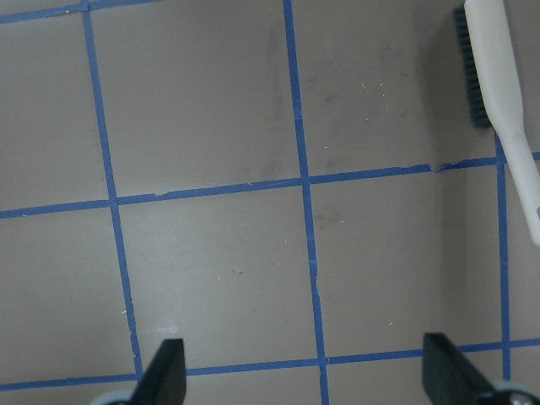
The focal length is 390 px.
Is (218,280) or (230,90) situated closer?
(230,90)

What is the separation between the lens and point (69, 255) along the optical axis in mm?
507

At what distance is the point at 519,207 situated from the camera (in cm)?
47.8

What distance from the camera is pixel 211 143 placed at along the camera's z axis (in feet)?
1.581

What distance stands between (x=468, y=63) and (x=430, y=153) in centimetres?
11.2

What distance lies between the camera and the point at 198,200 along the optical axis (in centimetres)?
49.2

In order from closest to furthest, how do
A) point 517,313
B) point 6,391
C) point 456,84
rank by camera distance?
point 456,84, point 517,313, point 6,391

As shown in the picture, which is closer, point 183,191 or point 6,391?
point 183,191

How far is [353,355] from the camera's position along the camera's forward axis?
1.677 ft

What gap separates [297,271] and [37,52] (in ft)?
1.371

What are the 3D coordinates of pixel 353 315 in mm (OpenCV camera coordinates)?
(106, 143, 504)

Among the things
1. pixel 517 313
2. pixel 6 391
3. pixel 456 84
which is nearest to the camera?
pixel 456 84

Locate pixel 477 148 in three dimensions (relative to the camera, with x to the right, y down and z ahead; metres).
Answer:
(0.248, -0.066, 0.471)

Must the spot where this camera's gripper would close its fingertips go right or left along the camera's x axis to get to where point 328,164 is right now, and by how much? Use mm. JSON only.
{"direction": "right", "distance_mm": 58}

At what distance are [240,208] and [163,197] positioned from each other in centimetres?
9.8

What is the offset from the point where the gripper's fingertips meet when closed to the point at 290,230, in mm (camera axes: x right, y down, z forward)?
(12, -24, 332)

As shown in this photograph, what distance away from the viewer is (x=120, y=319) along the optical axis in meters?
0.516

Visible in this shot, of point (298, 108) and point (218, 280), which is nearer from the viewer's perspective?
point (298, 108)

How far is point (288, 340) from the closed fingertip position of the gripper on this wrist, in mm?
371

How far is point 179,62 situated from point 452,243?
40.2 cm

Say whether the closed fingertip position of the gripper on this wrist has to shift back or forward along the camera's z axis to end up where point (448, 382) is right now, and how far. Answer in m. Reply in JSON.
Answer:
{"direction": "back", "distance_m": 0.037}

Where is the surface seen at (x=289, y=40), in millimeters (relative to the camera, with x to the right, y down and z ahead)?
(22, -193, 463)

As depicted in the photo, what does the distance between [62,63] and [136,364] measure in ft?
1.301

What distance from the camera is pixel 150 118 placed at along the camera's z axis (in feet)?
1.576

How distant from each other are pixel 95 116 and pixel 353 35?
1.073 feet

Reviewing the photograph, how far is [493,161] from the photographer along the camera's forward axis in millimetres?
472

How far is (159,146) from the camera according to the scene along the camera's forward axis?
1.589 feet
